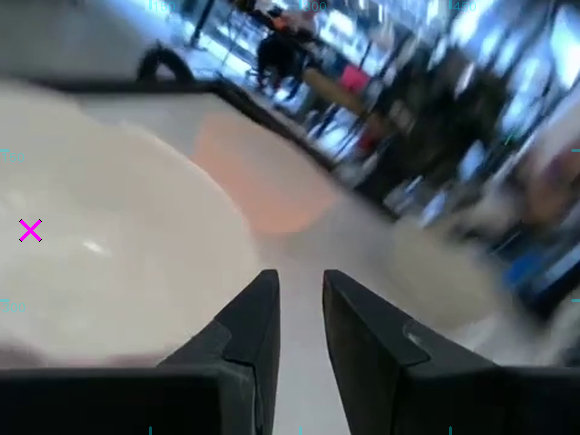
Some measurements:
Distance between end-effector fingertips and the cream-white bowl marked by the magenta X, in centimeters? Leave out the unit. 17.9
